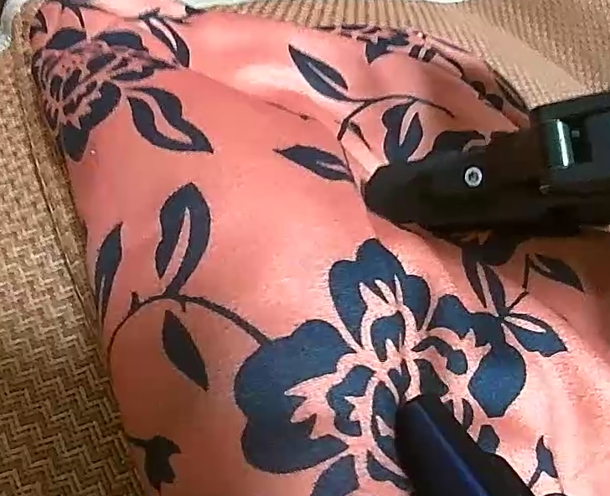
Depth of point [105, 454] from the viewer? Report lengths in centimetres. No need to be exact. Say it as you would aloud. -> fifteen centimetres
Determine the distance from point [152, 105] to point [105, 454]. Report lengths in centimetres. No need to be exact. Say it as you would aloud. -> twelve centimetres
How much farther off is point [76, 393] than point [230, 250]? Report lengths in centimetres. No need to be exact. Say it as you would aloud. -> four centimetres
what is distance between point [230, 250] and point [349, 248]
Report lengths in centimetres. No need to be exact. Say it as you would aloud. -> three centimetres
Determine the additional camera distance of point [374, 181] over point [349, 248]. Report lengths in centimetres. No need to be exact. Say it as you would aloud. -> three centimetres
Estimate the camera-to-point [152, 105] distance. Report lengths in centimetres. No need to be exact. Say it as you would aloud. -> fifteen centimetres
